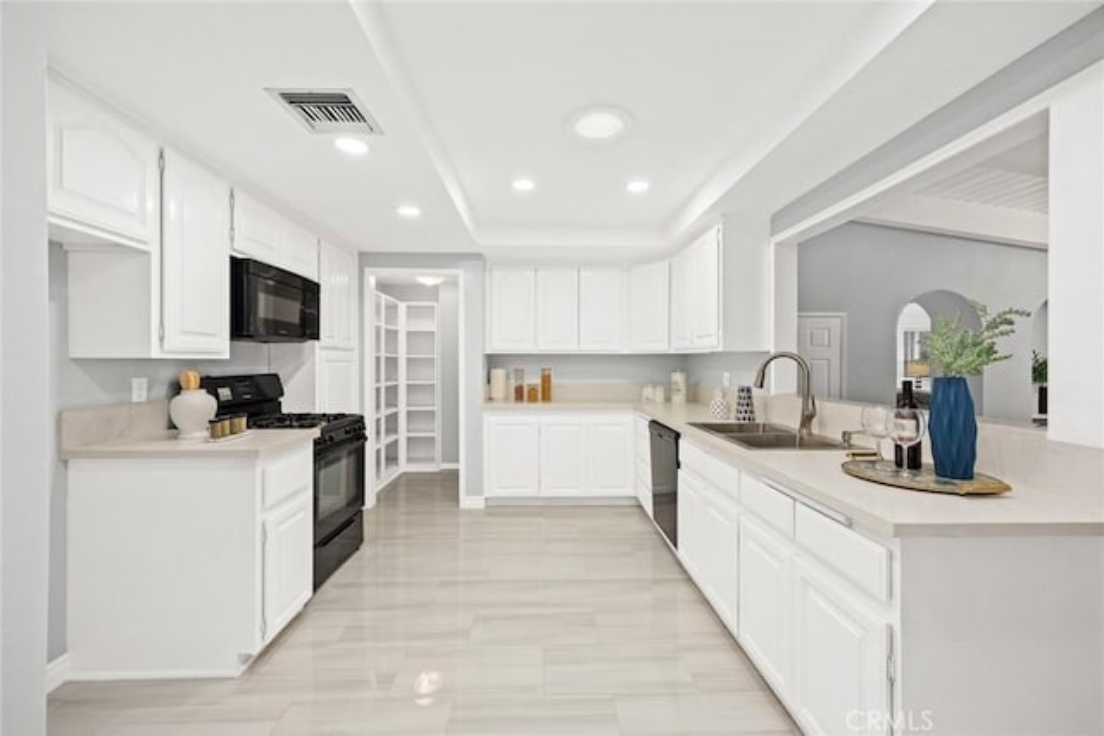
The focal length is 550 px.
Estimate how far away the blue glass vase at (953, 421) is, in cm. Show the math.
Edge pixels: (953, 376), (953, 479)
Physical size ≈ 30.1 cm
Size in the image = 479 - 376 = 103 px
Depth = focal length · physical size / size in the image = 550 · 30.1 / 103 = 160.7 cm
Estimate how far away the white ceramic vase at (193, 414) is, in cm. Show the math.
Edge pixels: (193, 389), (193, 439)
Physical size ≈ 22.6 cm
Size in the image = 439 - 389 = 50 px
Depth = focal length · physical size / size in the image = 550 · 22.6 / 50 = 248.6 cm
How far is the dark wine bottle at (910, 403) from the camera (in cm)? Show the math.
Edge pixels: (908, 380), (908, 468)
Physical size ≈ 28.4 cm
Size in the image = 468 - 380 = 88 px
Depth = focal length · physical size / size in the image = 550 · 28.4 / 88 = 177.5 cm
